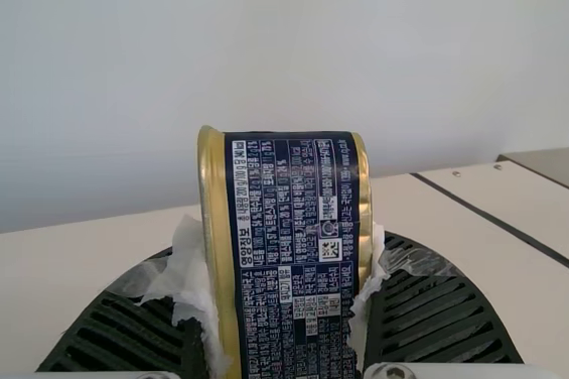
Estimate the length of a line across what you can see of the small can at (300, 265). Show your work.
True span ≈ 4.4 cm
Edges: (210, 273), (371, 259)
Apparent span = sqrt((371 - 210)^2 + (273 - 259)^2) = 162 px
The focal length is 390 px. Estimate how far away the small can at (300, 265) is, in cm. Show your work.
Depth = focal length * true span / apparent span = 390 * 4.4 / 162 = 10.6 cm
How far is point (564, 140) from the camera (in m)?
0.833
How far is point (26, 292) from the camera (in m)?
0.234
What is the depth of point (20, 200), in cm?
31.0
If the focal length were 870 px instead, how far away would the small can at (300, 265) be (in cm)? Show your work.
Depth = focal length * true span / apparent span = 870 * 4.4 / 162 = 23.6 cm
